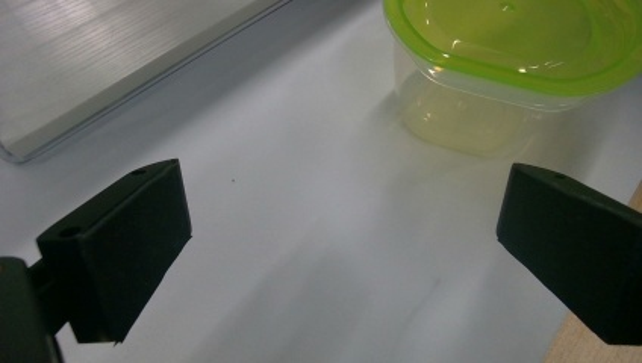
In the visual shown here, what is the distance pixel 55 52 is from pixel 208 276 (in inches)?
6.86

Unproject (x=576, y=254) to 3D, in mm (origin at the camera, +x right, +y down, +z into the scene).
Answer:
(53, 15, 67)

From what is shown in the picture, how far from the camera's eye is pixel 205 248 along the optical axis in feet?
0.484

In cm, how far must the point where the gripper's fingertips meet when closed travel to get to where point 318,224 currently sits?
4.3

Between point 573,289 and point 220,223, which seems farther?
point 220,223

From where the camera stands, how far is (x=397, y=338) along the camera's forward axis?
0.127 metres

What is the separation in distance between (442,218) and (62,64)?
0.231 m

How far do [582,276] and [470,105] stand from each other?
0.477ft

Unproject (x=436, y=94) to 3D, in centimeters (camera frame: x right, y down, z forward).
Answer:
(6.9, -5.2, 19.6)

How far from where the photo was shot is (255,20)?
232mm

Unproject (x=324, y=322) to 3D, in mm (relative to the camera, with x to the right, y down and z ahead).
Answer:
(1, 56, 131)

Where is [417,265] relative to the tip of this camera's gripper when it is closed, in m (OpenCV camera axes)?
(0.032, 0.029, 0.029)

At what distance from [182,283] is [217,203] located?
4.0 centimetres

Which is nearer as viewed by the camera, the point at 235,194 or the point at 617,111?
the point at 235,194

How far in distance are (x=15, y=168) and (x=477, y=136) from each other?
0.248m

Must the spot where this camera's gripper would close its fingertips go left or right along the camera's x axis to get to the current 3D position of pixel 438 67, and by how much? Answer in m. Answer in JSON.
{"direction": "right", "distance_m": 0.034}

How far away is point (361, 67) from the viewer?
0.210m

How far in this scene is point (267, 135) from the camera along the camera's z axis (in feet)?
0.597

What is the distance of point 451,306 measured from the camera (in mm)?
134

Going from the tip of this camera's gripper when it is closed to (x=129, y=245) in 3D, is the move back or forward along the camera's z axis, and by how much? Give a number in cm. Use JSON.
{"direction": "back", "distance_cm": 4.3}

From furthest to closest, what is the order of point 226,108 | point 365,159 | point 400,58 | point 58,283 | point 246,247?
point 400,58 → point 226,108 → point 365,159 → point 246,247 → point 58,283

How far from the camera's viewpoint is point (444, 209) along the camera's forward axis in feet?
0.515

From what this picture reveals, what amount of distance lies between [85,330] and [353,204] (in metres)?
0.114

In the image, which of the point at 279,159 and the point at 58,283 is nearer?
the point at 58,283

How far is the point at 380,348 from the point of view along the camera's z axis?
0.412ft

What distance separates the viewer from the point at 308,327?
0.130 metres

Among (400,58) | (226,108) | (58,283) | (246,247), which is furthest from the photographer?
(400,58)
